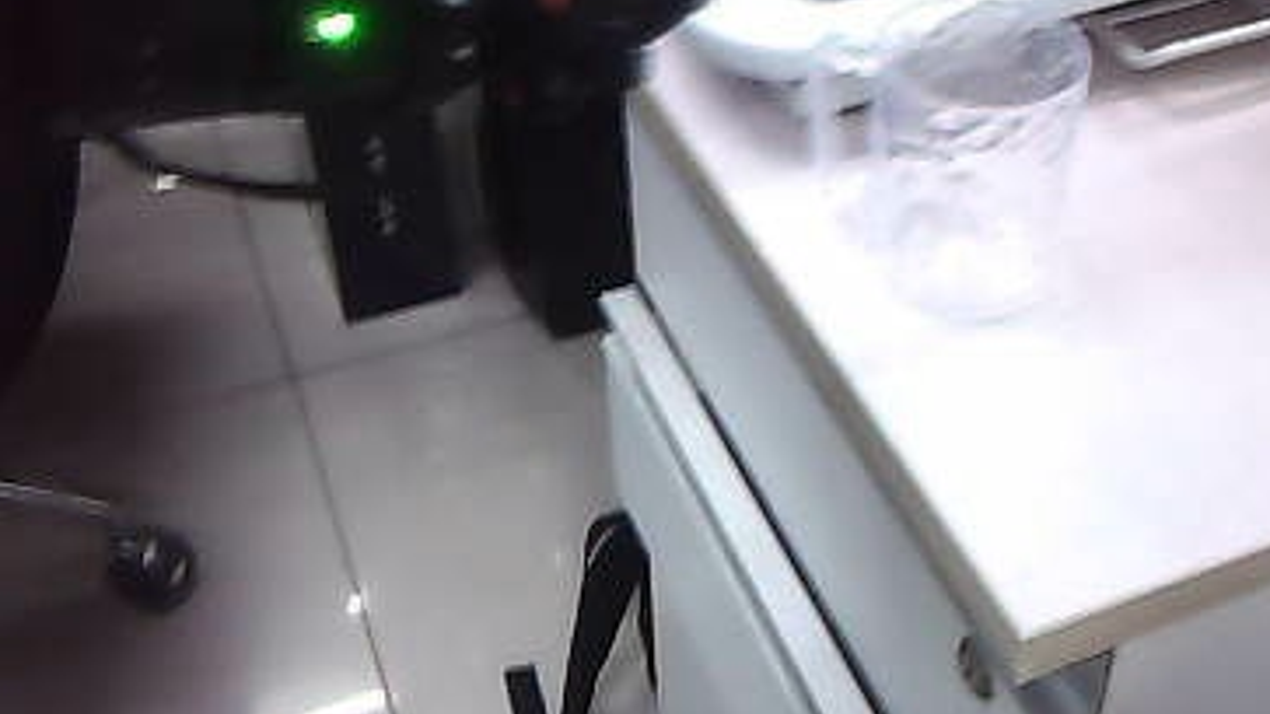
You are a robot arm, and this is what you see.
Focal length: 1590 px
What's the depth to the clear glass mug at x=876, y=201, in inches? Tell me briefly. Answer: Roughly 24.7 inches.
